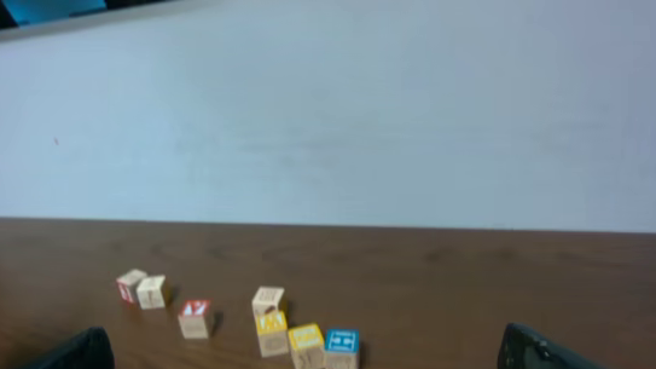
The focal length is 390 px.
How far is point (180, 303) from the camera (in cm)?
50.0
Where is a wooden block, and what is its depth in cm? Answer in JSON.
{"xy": [270, 322], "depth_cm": 39.6}
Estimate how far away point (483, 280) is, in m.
0.472
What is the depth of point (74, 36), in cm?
65.3
